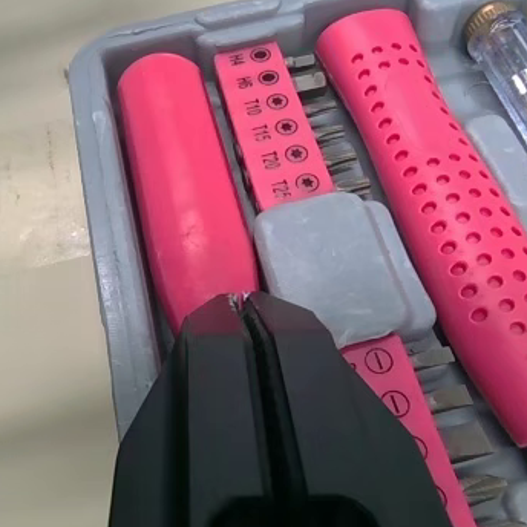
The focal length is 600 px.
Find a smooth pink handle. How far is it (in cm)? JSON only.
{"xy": [504, 316], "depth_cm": 10.7}
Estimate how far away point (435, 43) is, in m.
0.150
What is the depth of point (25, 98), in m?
0.171
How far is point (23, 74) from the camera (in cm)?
17.6
